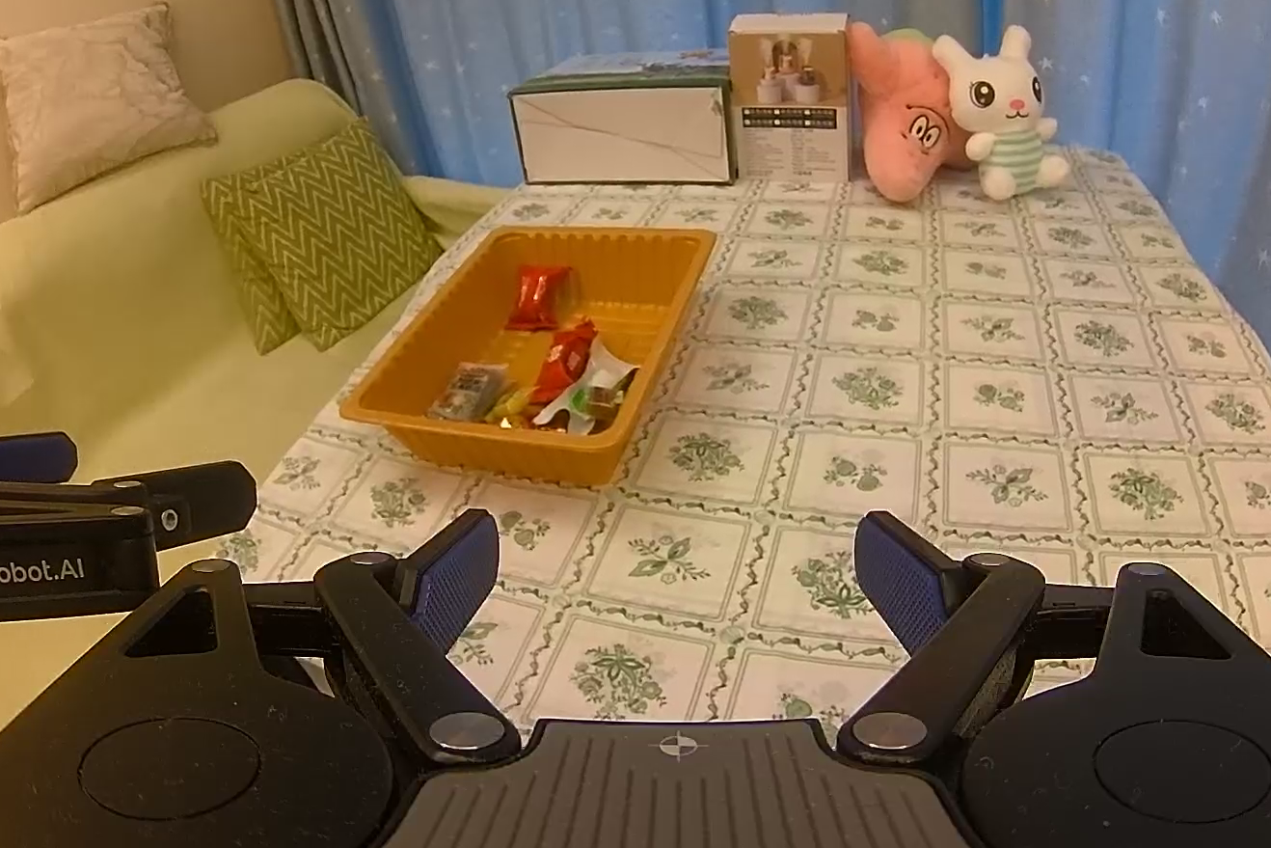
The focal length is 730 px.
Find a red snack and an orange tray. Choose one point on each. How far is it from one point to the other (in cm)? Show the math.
Red snack: pixel (542, 286), depth ≈ 62.3 cm
Orange tray: pixel (633, 277), depth ≈ 63.5 cm
Offset across the image ≈ 7.9 cm
Depth offset = 63.5 - 62.3 = 1.2 cm
Straight-line distance = sqrt(offset across the image^2 + depth offset^2) = sqrt(7.9^2 + 1.2^2) = 8.0 cm
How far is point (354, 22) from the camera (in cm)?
140.1
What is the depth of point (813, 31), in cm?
72.4
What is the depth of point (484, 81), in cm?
140.1
